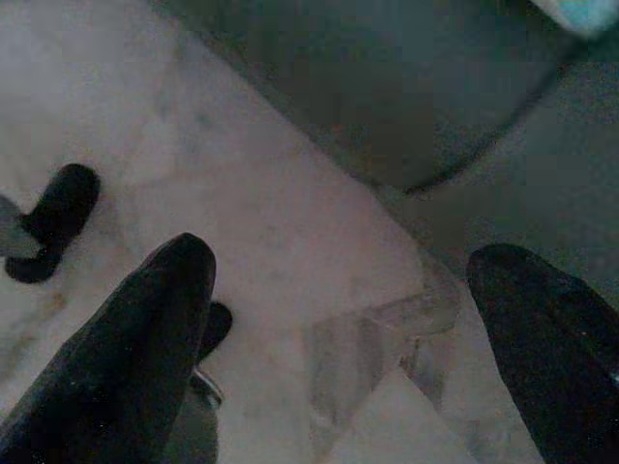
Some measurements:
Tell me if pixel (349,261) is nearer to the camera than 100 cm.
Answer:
yes
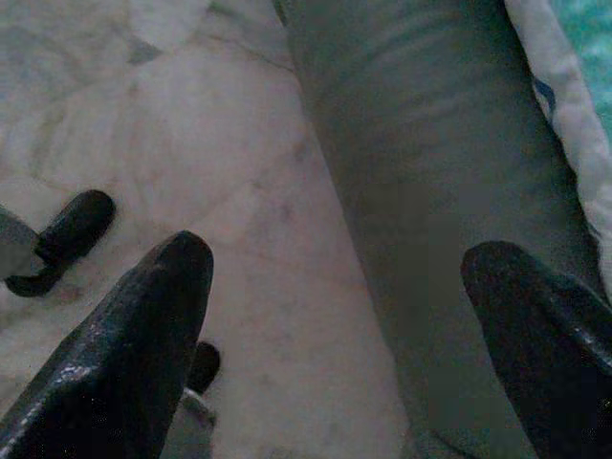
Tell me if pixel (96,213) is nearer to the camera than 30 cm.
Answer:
no
